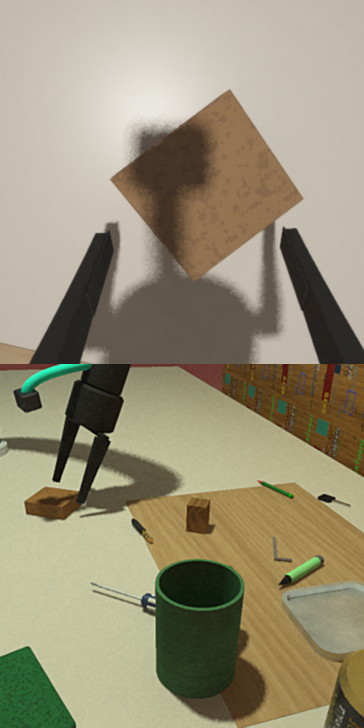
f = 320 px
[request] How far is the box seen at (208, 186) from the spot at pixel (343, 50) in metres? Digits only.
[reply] 0.102
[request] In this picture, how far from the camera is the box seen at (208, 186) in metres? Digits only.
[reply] 0.146
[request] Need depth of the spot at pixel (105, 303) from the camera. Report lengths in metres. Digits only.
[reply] 0.176
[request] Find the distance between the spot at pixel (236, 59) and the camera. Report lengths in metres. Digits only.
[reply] 0.162
